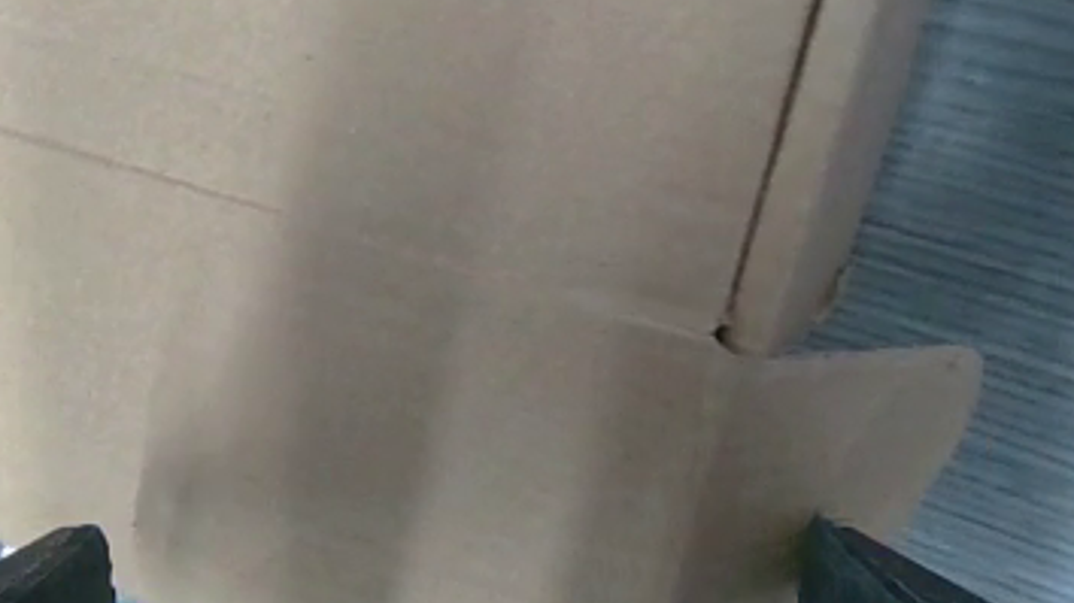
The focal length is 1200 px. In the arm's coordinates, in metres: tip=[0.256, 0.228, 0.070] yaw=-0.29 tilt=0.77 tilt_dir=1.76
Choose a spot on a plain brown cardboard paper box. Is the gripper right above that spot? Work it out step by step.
Plain brown cardboard paper box: at (222, 113)
Where the gripper would land: (442, 544)
Error right in the image ≈ -0.021 m
Error up in the image ≈ 0.053 m
Image right, in the arm's axes = (cos(yaw), sin(yaw)) = (cos(-0.29), sin(-0.29)) = (0.958, -0.286)
Image up, in the arm's axes = (-sin(yaw), cos(yaw)) = (0.286, 0.958)
Move = error right × image right + error up × image up = -0.021 × (0.958, -0.286) + 0.053 × (0.286, 0.958) = (-0.005, 0.057) m
Goal = tip + move = (0.256, 0.228) + (-0.005, 0.057) = (0.251, 0.285) m
Length of the move = √((-0.005)² + 0.057²) = 0.057 m
Lined up (within 0.02 m)? 0.057 ≥ 0.02, so no
